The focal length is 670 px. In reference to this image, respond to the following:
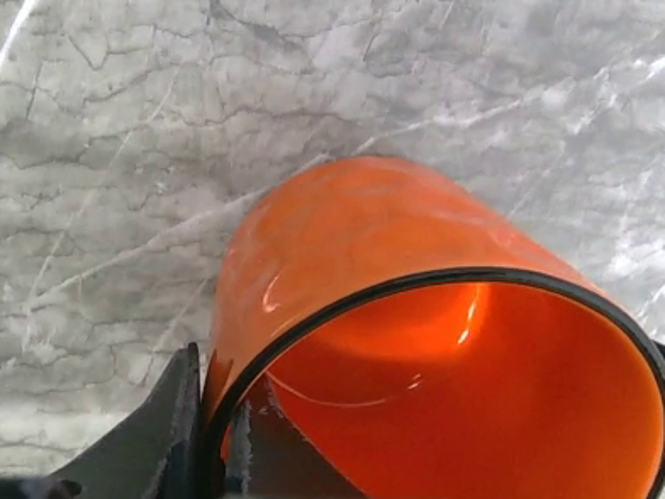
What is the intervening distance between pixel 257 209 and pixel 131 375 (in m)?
0.065

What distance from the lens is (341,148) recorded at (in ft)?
0.623

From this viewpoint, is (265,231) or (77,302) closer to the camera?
(265,231)

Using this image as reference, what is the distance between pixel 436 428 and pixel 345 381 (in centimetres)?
2.8

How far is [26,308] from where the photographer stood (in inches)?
6.91

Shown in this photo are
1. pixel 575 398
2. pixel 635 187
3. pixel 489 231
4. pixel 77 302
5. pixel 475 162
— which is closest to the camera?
pixel 489 231

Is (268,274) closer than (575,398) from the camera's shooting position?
Yes

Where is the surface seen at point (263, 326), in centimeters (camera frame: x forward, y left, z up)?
(11.1, 1.2, -1.3)

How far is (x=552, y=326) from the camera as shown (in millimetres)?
157

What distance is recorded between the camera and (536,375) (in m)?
0.162

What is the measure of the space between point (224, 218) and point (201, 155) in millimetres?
19

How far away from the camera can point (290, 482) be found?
7.7 cm

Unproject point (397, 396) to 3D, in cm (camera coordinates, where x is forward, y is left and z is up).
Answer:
(18.7, -1.8, -4.1)

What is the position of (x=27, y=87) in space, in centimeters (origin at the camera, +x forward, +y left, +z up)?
(15.4, 7.3, 3.9)

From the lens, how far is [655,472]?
132 millimetres

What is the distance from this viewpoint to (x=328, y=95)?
0.598 ft

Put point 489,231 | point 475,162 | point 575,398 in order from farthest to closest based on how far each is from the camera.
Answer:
point 475,162, point 575,398, point 489,231

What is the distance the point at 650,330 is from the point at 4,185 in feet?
0.764

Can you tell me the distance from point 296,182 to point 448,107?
1.98 inches

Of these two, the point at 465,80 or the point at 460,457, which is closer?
the point at 460,457

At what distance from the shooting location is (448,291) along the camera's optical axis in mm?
190

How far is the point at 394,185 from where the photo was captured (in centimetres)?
15.6

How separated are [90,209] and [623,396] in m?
0.132
